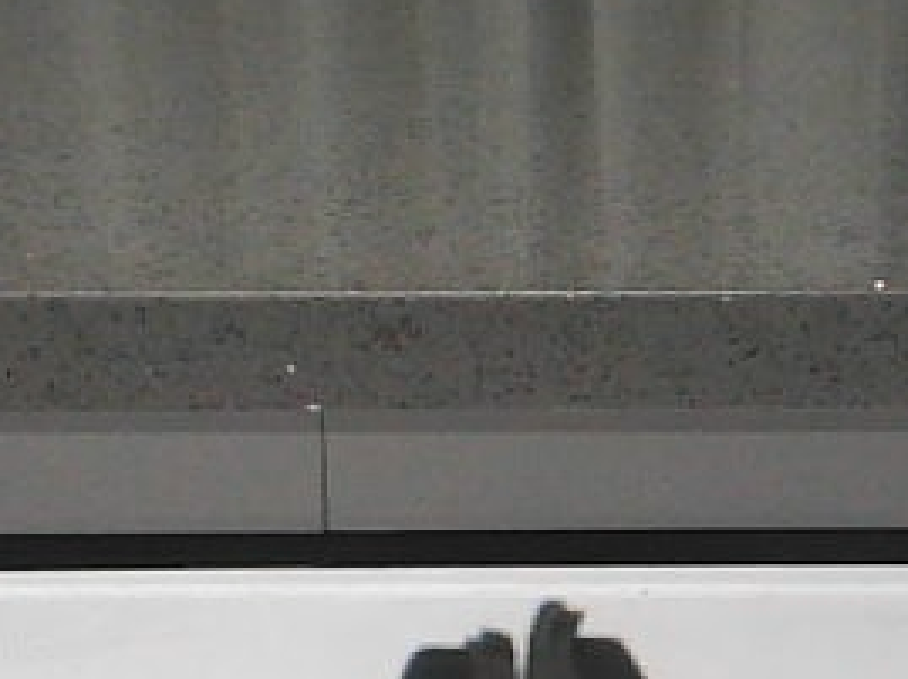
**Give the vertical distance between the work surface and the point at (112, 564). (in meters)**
0.000 m

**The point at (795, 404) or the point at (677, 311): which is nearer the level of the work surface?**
the point at (795, 404)

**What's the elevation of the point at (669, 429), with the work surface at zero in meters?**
0.046 m

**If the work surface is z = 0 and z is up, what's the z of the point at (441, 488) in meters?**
0.025 m

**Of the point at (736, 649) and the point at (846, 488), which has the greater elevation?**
the point at (846, 488)

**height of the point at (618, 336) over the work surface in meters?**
0.082 m

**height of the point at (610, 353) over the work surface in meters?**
0.076 m

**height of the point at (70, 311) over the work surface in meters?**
0.091 m

